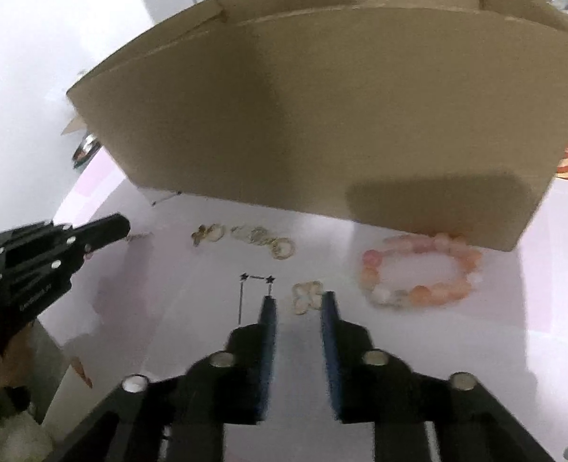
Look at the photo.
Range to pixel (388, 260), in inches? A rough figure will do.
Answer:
Seen from the camera, pixel (388, 260) lies at a depth of 5 in.
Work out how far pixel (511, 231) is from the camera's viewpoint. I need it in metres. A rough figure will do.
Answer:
The z-distance from the camera to pixel (511, 231) is 0.11 m.
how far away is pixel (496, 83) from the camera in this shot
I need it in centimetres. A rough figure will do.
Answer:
Measured from the camera, pixel (496, 83) is 6 cm away.
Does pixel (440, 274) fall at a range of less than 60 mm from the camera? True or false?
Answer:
false
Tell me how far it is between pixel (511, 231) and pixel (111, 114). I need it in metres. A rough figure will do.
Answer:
Going straight from pixel (511, 231) to pixel (111, 114) covers 0.24 m.
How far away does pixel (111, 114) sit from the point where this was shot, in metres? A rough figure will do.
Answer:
Seen from the camera, pixel (111, 114) lies at a depth of 0.16 m.
